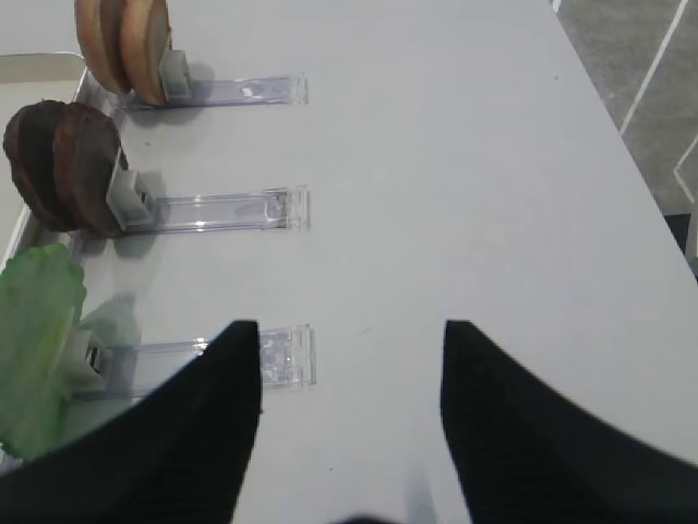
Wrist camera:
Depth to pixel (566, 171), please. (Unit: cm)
I'd estimate 43.1 cm.

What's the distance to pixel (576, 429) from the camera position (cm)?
Close to 7.5 cm.

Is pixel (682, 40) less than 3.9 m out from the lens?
yes

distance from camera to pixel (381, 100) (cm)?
It's 47.9 cm away.

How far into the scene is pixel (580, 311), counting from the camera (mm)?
Maybe 351 mm.

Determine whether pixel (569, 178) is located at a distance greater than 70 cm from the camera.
no

